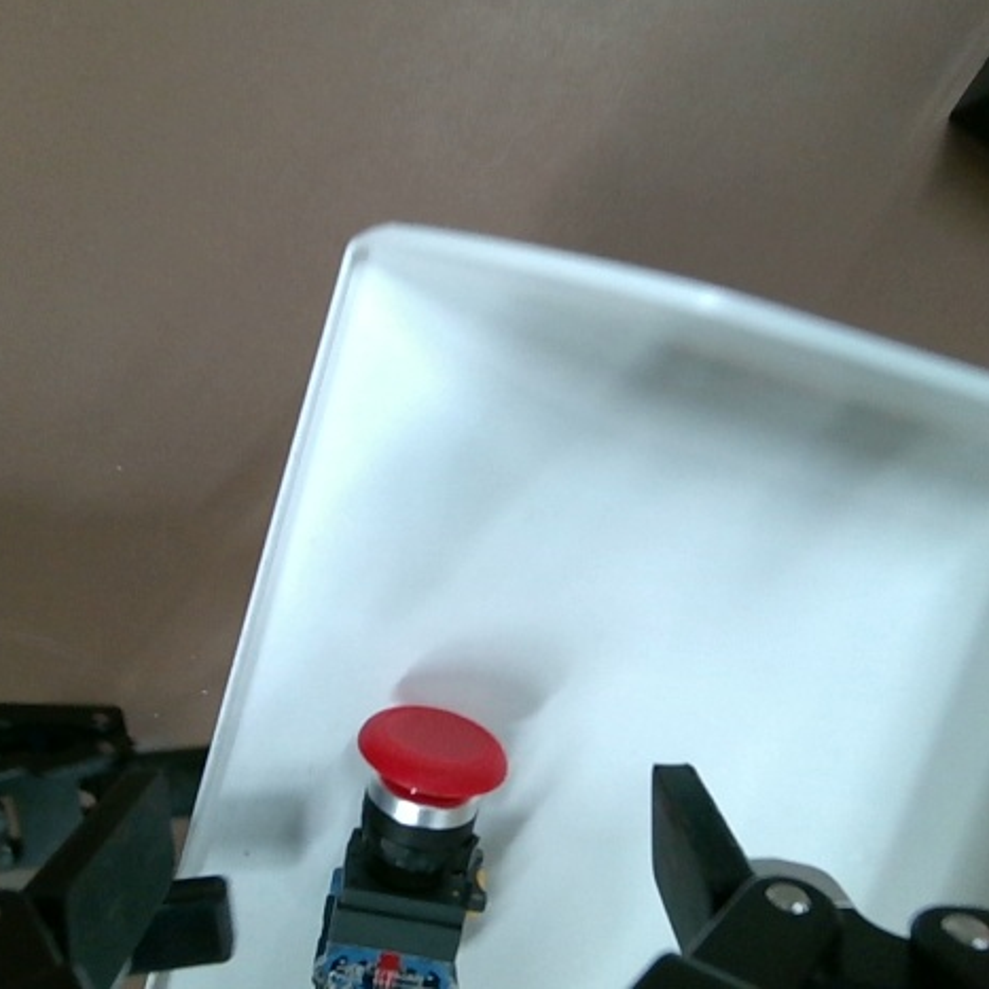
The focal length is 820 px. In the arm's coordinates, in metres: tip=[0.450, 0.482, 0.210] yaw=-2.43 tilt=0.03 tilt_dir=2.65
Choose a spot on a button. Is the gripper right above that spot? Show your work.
Button: pixel (418, 818)
Where the gripper would land: (421, 664)
Offset right in the image ≈ 0.000 m
Offset up in the image ≈ -0.028 m
Image right, in the arm's axes = (cos(yaw), sin(yaw)) = (cos(-2.43), sin(-2.43)) = (-0.757, -0.653)
Image up, in the arm's axes = (-sin(yaw), cos(yaw)) = (0.653, -0.757)
Move = offset right × image right + offset up × image up = 0.000 × (-0.757, -0.653) + (-0.028) × (0.653, -0.757) = (-0.018, 0.021) m
Target = tip + move = (0.450, 0.482) + (-0.018, 0.021) = (0.432, 0.503) m
Distance to move = √((-0.018)² + 0.021²) = 0.028 m
Lined up (within 0.02 m)? 0.028 ≥ 0.02, so no
